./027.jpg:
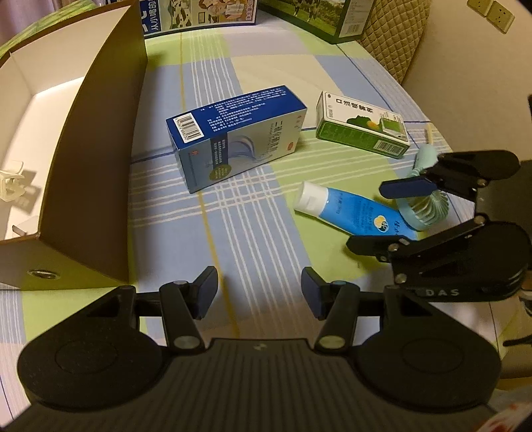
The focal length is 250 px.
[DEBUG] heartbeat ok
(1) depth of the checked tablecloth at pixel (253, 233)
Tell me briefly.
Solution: It's 218 mm away.
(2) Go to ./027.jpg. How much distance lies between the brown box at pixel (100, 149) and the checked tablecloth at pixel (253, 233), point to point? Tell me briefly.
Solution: The distance is about 146 mm.
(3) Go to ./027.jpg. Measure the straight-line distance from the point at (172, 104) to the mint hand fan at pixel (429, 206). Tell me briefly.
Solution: approx 316 mm
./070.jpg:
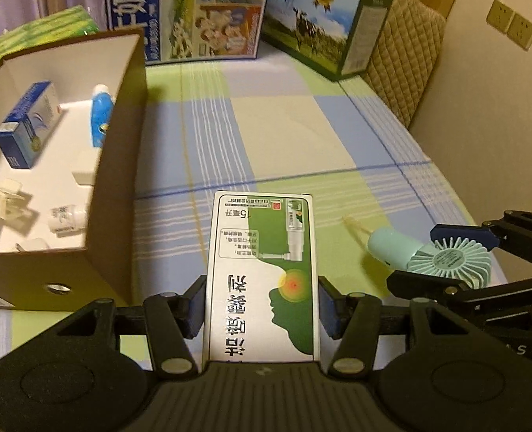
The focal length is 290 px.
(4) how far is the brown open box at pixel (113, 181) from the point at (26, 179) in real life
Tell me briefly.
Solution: 207 mm or so.
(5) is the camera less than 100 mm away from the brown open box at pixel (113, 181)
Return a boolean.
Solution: false
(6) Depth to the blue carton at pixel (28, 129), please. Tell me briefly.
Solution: About 281 mm.
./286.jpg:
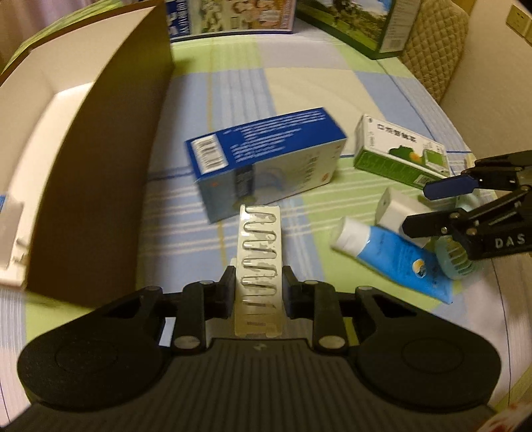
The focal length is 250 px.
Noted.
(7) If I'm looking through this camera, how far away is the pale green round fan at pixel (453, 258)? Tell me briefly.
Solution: 173 mm, roughly.
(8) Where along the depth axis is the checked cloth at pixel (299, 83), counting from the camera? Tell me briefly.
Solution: Maybe 305 mm.
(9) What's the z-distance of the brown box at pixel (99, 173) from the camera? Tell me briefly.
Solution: I'd say 132 mm.
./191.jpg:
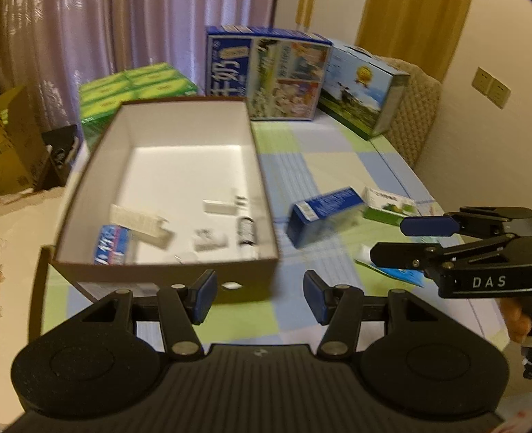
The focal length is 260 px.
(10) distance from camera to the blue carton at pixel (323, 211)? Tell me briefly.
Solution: Maybe 367 mm.
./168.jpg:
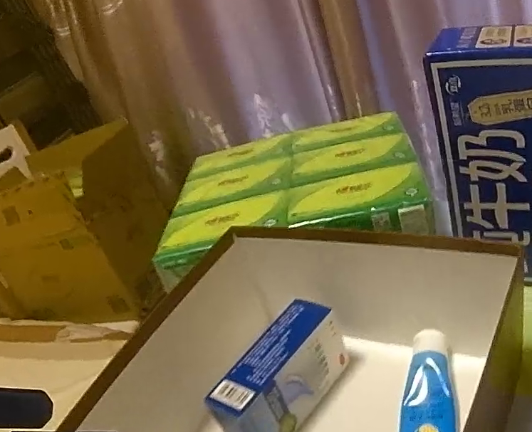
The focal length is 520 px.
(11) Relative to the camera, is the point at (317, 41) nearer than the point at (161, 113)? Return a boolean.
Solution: true
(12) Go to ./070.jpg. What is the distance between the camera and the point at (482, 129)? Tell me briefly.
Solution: 707 mm from the camera.
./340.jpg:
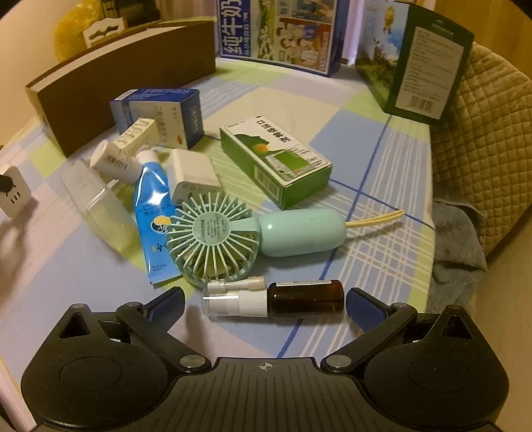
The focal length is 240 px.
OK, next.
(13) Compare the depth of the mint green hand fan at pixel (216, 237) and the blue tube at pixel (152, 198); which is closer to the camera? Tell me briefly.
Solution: The mint green hand fan is closest.
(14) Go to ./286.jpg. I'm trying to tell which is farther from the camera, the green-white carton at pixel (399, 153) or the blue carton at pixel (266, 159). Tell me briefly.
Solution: The green-white carton.
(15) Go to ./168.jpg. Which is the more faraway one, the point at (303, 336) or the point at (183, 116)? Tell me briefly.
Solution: It would be the point at (183, 116).
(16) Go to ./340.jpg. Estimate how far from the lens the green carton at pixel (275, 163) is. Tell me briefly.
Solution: The green carton at pixel (275, 163) sits about 216 mm away.
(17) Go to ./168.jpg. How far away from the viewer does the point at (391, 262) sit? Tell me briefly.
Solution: It's 396 mm away.
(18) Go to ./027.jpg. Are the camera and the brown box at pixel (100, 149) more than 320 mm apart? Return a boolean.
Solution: false
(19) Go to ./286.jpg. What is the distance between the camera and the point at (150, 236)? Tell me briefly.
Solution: About 199 mm from the camera.
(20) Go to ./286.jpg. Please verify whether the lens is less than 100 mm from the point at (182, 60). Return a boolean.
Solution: false
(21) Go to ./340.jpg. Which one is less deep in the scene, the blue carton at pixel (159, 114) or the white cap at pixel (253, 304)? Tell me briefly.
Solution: The white cap sits closer.
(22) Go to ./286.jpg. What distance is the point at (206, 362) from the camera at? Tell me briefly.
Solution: The depth is 52 mm.
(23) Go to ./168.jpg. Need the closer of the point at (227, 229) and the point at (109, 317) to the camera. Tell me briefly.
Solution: Pretty sure it's the point at (227, 229).
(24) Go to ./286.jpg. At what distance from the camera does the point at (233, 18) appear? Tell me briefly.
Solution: Roughly 338 mm from the viewpoint.
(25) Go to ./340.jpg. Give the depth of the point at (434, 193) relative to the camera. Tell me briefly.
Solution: The depth is 508 mm.
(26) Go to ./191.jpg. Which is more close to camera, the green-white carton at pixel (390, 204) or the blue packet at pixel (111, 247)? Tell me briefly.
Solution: Looks like the blue packet.
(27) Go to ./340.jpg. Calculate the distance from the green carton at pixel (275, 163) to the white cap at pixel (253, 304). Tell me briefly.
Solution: Somewhere around 125 mm.
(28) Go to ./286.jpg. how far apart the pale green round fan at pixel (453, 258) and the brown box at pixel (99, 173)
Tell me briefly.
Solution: The distance is about 289 mm.
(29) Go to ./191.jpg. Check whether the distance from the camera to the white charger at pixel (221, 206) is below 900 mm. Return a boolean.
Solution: true
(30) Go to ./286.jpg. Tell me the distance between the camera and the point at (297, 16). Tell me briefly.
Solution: Close to 436 mm.
